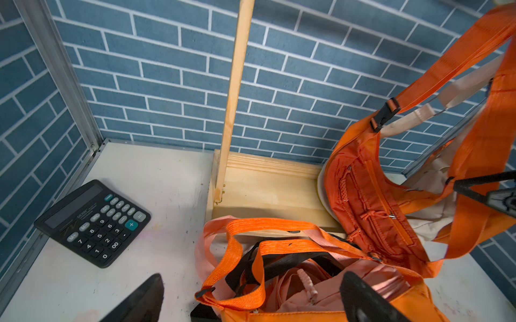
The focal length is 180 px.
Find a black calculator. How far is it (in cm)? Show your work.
Pixel: (94, 223)
Edge pixels: (60, 200), (129, 243)
Span in pixels = √((129 − 60)² + (243 − 200)²) = 81 px
True span ≈ 14.8 cm
Distance = focal length × true span / span in pixels = 180 × 14.8 / 81 = 32.9 cm
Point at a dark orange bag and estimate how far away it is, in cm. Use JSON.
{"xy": [371, 200], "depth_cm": 43.4}
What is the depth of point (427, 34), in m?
0.432
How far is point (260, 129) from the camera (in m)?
0.577
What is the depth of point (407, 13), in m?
0.402
